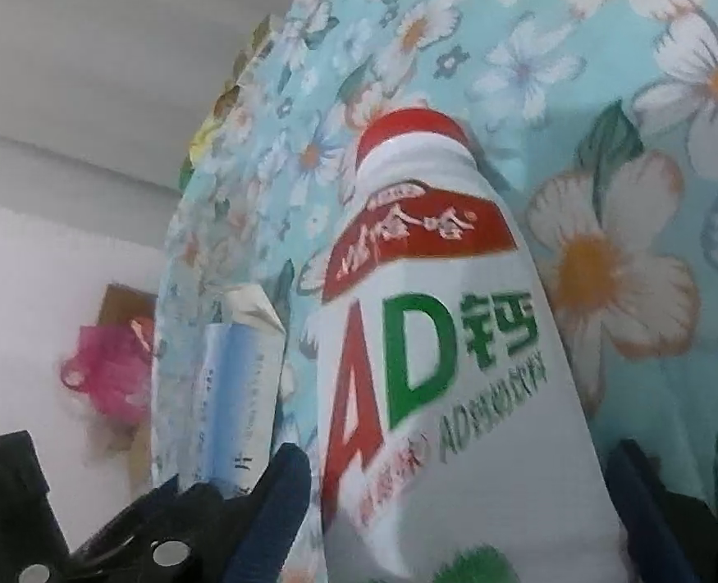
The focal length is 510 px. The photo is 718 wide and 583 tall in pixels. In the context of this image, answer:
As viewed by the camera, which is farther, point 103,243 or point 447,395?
point 103,243

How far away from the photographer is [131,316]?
137.4cm

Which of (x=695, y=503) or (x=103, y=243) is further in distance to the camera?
(x=103, y=243)

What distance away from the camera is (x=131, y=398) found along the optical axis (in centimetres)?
126.0

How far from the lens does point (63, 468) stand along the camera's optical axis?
128.1 centimetres

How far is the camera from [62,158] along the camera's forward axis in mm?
1227

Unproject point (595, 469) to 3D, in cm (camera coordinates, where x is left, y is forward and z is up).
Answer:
(-4.6, 8.9, -3.5)

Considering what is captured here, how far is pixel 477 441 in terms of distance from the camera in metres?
0.086

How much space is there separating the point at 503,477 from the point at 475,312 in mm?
34

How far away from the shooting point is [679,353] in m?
0.098

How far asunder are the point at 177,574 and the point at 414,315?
0.065 metres

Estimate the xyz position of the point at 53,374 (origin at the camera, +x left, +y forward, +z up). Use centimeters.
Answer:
(93.3, 132.0, -22.0)

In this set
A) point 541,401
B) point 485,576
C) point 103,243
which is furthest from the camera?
point 103,243

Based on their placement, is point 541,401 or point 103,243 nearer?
point 541,401

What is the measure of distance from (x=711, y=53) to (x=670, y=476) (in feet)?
0.363

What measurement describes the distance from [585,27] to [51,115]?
139.5 cm

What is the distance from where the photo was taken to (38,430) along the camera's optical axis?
1257 mm

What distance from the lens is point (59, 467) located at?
4.178 ft

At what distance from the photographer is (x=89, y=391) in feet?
4.157

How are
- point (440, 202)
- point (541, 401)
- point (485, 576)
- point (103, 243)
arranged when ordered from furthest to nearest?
point (103, 243)
point (440, 202)
point (541, 401)
point (485, 576)

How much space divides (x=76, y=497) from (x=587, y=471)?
1.610 meters

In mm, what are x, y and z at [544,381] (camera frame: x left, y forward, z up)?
(-37, 96, -18)

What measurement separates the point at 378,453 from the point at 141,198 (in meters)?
1.494
